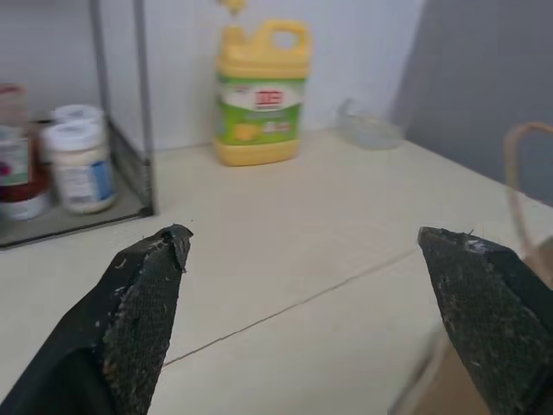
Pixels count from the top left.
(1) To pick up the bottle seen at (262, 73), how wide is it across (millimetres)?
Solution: Looks like 142 millimetres.
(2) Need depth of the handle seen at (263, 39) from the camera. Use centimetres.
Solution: 51.1 centimetres.
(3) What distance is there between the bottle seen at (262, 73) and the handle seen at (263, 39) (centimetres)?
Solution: Looks like 4.9 centimetres.
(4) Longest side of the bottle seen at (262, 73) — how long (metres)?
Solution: That's around 0.224 metres.
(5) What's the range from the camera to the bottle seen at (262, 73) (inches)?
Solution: Roughly 20.6 inches.
